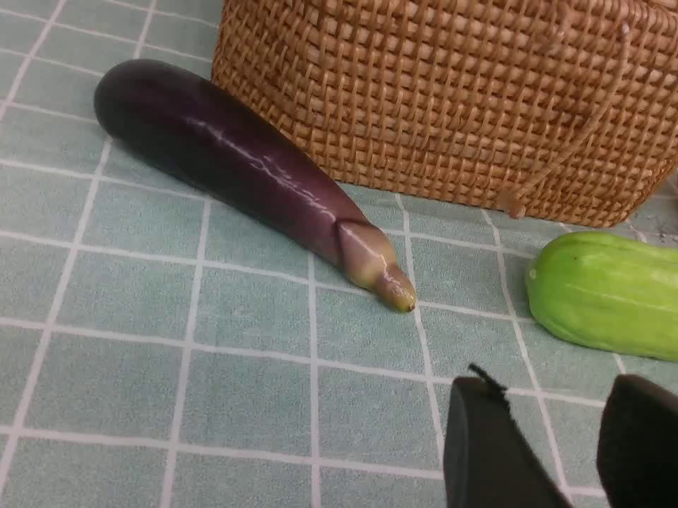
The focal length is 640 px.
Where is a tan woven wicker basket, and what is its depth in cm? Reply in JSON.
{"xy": [448, 106], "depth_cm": 28.6}
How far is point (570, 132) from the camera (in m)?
0.296
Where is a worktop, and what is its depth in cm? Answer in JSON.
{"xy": [59, 395], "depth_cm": 21.3}
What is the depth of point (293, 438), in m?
0.226
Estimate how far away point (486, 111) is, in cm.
28.7
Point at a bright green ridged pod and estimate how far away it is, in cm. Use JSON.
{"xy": [638, 303], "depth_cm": 26.7}
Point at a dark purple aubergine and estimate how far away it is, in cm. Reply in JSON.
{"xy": [242, 162], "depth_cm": 26.7}
